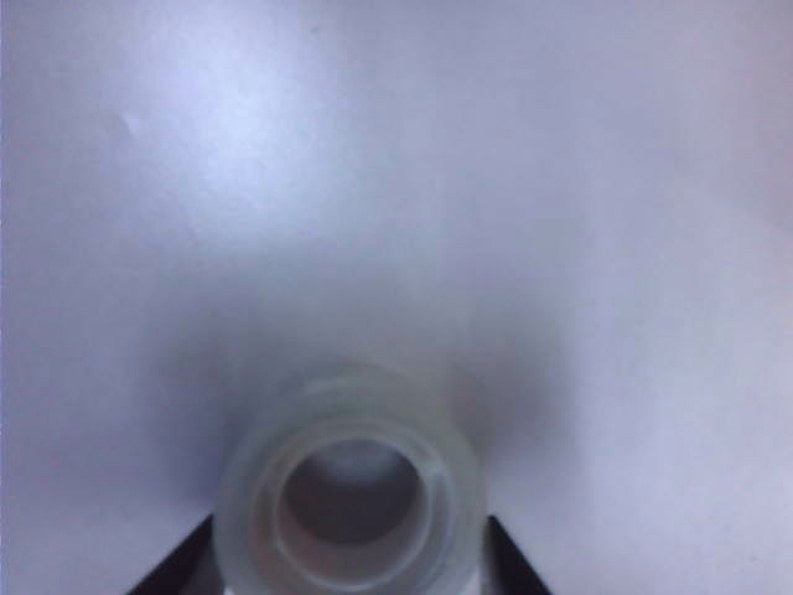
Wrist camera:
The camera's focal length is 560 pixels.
If we only count the gripper's forward direction, how far is the tape from the fingertips in inches?
Answer:
0.5
